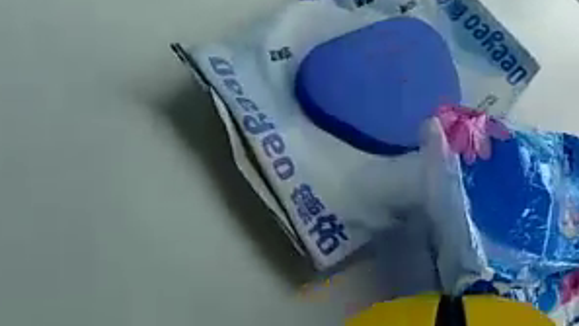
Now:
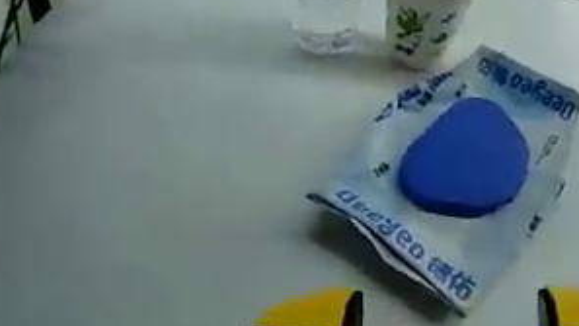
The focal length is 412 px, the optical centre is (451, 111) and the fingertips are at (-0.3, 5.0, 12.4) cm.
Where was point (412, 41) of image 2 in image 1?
out of view
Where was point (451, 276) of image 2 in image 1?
[318, 217]
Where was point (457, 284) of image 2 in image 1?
[322, 229]
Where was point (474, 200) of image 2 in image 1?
[375, 132]
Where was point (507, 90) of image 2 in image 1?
[458, 29]
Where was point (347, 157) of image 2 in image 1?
[247, 26]
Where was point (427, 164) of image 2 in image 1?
[335, 70]
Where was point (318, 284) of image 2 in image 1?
[158, 177]
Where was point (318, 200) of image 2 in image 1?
[184, 56]
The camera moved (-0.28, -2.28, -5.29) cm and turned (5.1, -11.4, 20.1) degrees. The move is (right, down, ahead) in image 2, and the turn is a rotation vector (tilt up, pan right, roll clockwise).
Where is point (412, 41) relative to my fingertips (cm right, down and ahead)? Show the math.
In image 1: out of view, so can't triangulate
Depth ≈ 31.6 cm
Right of the camera = (x - centre x) · depth / focal length = (412 - 451) · 31.6 / 412 = -3.0 cm
Down from the camera = (y - centre y) · depth / focal length = (41 - 111) · 31.6 / 412 = -5.4 cm
Offset = (right, down, depth) - fingertips = (-3.0, -5.4, 31.6) - (-0.3, 5.0, 12.4) = (-2.7, -10.4, 19.2) cm
Would the fingertips close on that exact spot? no
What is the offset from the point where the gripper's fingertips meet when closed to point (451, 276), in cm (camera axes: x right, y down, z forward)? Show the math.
In image 1: (318, 217)
Lens distortion: small
Without the rotation = (318, 217) rotated by (-5.1, 11.4, -20.1) degrees = (450, 278)
Parallax in y = 278 - 276 = 2 px, too small to triangulate
Depth ≈ 20.2 cm
Right of the camera ≈ 0.0 cm
Down from the camera ≈ 8.5 cm
Offset = (right, down, depth) - fingertips = (0.0, 8.5, 20.2) - (-0.3, 5.0, 12.4) = (0.3, 3.5, 7.8) cm
Would the fingertips close on that exact spot? no
